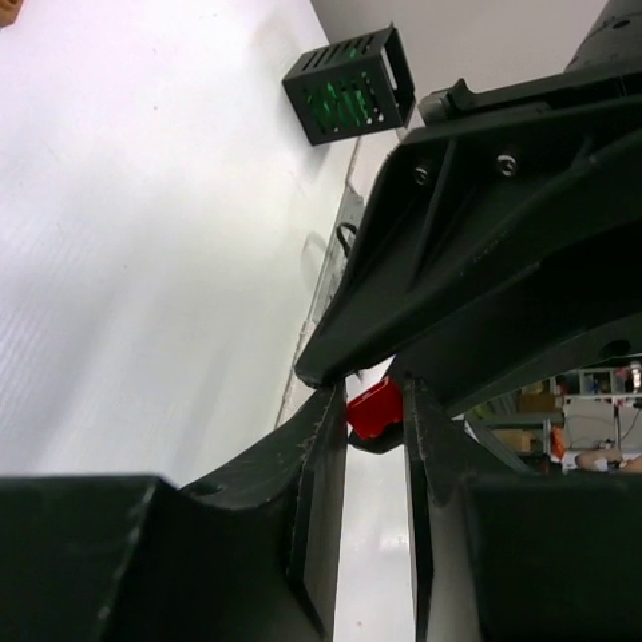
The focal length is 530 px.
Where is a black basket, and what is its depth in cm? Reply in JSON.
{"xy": [349, 87], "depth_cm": 51.7}
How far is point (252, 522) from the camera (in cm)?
5.1
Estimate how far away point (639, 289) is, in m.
0.147
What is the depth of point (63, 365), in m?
0.285
